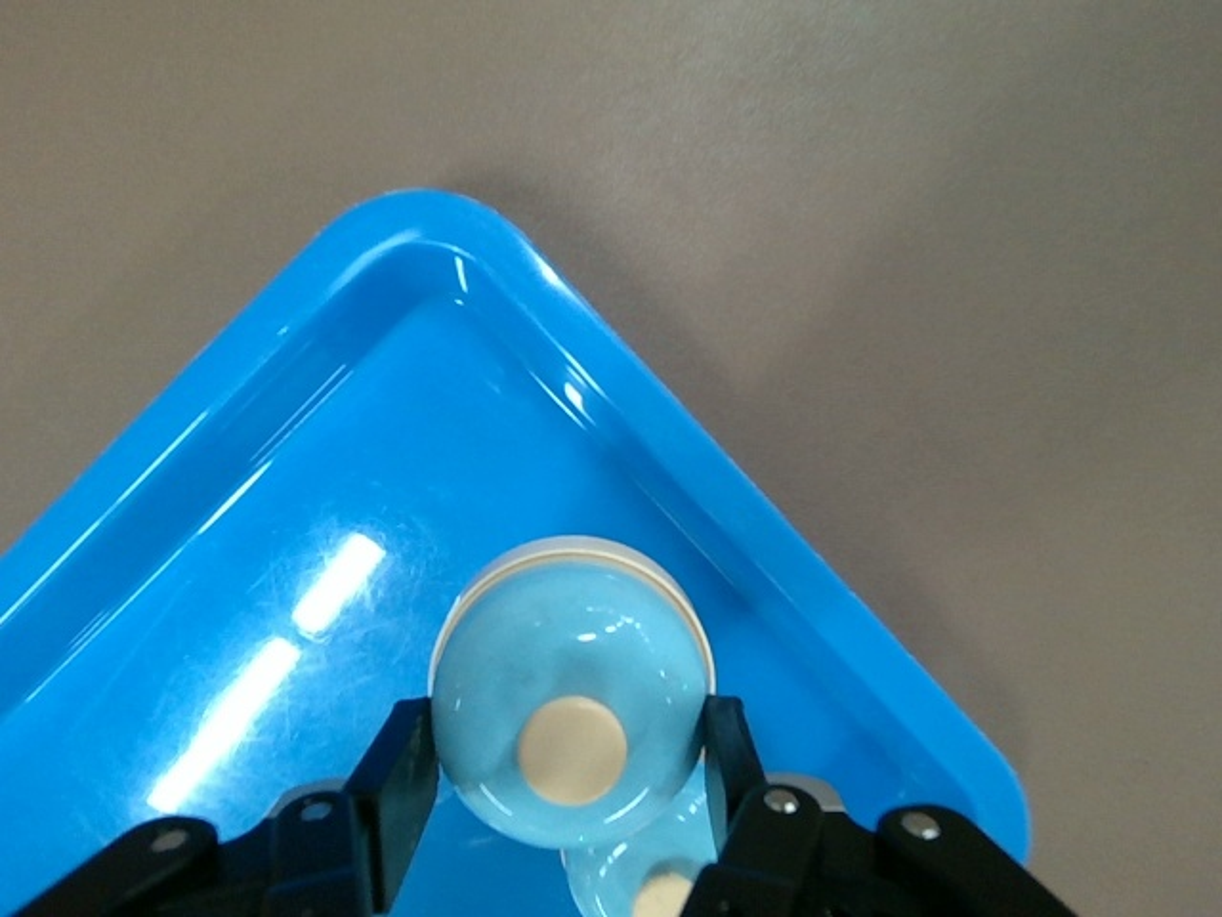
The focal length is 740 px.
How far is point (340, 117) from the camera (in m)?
0.216
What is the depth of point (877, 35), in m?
0.213
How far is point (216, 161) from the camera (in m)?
0.218
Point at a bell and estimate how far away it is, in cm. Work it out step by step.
Location: (568, 719)
Edge pixels: (571, 537), (571, 847)
Apparent size = 847 − 537 = 310 px
Real size ≈ 6.2 cm
Distance = focal length × real size ÷ apparent size = 740 × 6.2 ÷ 310 = 14.8 cm
